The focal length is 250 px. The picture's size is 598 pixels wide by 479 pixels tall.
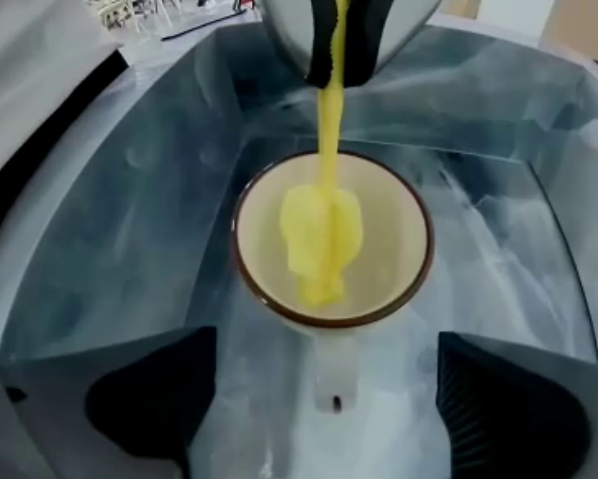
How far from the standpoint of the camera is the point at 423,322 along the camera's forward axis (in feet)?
0.527

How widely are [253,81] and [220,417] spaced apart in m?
0.267

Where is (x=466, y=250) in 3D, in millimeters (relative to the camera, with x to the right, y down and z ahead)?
(141, 11, 183)

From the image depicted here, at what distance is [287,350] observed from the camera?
0.162m

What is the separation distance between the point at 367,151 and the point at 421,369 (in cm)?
20.5

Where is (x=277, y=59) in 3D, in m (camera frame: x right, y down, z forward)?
(-0.022, -0.154, 0.182)

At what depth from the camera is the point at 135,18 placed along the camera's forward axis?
227.1 centimetres

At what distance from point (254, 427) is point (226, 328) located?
6.8 centimetres

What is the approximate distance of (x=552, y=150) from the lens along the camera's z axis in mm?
173

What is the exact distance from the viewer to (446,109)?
19.4 centimetres

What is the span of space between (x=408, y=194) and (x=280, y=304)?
0.062m

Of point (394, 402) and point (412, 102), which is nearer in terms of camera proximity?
point (394, 402)

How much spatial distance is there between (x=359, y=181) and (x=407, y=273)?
0.134 ft

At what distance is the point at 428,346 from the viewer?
0.500 feet

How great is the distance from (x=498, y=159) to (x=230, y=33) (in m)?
0.310

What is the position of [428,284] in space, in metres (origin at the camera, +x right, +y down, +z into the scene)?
(0.098, 0.036, 0.173)

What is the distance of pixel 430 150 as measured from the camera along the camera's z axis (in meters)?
0.237

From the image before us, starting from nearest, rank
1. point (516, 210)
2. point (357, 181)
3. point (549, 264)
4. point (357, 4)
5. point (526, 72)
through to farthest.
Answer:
point (357, 4), point (357, 181), point (526, 72), point (549, 264), point (516, 210)

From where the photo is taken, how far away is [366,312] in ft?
0.297

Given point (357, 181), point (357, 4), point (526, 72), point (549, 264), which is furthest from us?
point (549, 264)

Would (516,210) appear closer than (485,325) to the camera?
No

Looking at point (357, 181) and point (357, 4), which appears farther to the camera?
point (357, 181)

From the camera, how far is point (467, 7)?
44.6 cm
